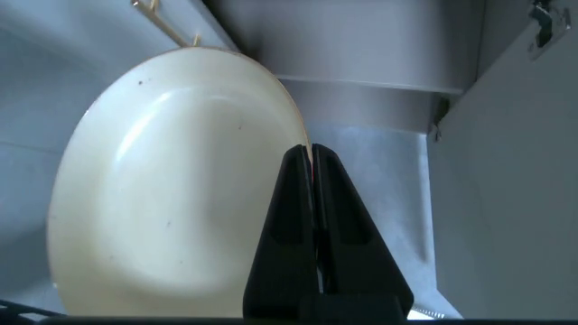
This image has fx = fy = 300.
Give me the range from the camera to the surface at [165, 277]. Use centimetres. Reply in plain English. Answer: The surface at [165, 277] lies at roughly 15.7 centimeters from the camera.
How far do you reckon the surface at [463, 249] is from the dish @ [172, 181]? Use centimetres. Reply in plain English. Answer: Measured in 3D, the distance from the surface at [463, 249] to the dish @ [172, 181] is 50.4 centimeters.
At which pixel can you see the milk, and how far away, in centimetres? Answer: I can't tell, because I don't see any milk.
